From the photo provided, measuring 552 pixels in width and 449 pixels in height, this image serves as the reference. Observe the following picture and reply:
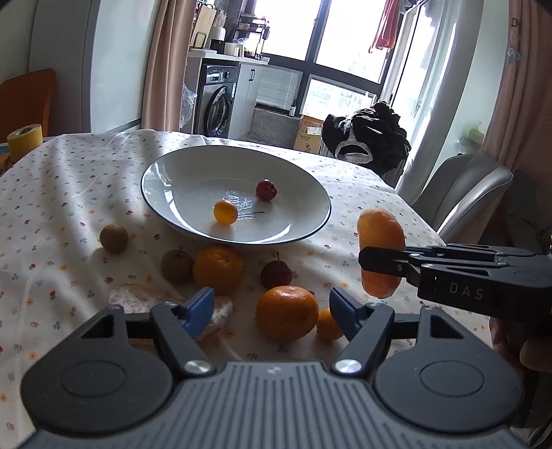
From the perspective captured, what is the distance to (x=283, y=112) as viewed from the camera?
261.9cm

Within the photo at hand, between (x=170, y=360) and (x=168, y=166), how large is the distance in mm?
262

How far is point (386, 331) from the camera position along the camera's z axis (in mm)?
76

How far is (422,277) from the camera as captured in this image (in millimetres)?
123

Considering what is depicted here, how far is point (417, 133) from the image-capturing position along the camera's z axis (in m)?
1.25

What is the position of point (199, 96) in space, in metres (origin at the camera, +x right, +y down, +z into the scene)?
(-0.466, -0.845, 1.419)

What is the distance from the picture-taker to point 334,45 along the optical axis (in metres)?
2.08

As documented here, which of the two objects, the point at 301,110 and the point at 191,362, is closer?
the point at 191,362

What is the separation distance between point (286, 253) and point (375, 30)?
2747 mm

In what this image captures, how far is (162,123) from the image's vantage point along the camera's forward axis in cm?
107.8

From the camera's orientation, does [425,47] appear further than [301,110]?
No

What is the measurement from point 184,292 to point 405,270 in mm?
159

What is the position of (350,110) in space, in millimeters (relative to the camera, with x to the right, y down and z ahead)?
(831, -1307, 2487)

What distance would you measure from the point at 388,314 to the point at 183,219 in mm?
213

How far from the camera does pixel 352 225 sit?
323 millimetres

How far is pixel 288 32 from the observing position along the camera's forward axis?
7.008ft

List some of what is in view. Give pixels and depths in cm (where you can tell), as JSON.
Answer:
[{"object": "red date", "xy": [266, 189], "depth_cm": 30.1}, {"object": "yellow tape roll", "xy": [24, 140]}, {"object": "tiny orange fruit", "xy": [328, 325]}, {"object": "pale wrapped segment", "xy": [138, 297], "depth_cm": 15.6}, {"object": "dark red fruit", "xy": [276, 275], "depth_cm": 20.6}, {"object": "grey chair", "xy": [462, 193]}]

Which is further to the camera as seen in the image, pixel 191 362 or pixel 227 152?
pixel 227 152
